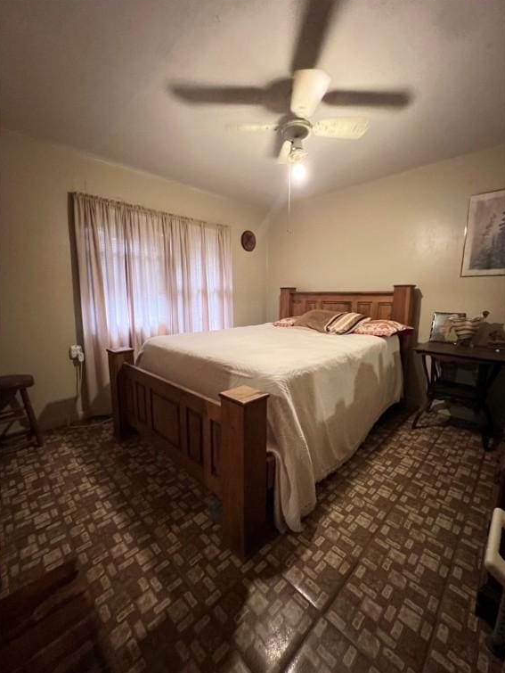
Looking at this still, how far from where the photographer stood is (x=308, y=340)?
2270mm

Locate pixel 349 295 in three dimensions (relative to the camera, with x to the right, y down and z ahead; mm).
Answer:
(1199, -508, 3279)

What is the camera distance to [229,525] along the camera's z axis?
4.20 ft

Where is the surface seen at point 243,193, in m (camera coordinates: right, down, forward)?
(-0.12, -1.86, 3.45)

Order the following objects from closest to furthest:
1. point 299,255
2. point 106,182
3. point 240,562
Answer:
1. point 240,562
2. point 106,182
3. point 299,255

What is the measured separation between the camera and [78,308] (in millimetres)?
2547

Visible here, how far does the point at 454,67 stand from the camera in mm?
1467

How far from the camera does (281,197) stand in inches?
143

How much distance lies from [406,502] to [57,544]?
6.24 feet

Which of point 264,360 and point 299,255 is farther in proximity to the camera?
point 299,255

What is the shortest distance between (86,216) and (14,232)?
570mm

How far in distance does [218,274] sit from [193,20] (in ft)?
7.96

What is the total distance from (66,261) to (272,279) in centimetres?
273

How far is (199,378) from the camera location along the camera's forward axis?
1.69 meters

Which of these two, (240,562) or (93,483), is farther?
(93,483)

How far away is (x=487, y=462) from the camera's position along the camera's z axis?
1.96m

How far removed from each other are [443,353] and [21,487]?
324cm

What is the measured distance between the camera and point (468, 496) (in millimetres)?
1629

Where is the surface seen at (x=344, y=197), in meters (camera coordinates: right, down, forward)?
(1.14, -1.72, 3.28)

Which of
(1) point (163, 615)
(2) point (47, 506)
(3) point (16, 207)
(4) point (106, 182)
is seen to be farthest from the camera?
(4) point (106, 182)

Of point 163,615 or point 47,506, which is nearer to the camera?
point 163,615

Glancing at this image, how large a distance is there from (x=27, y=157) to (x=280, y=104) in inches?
81.7

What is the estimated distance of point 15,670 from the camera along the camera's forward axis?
32.7 inches
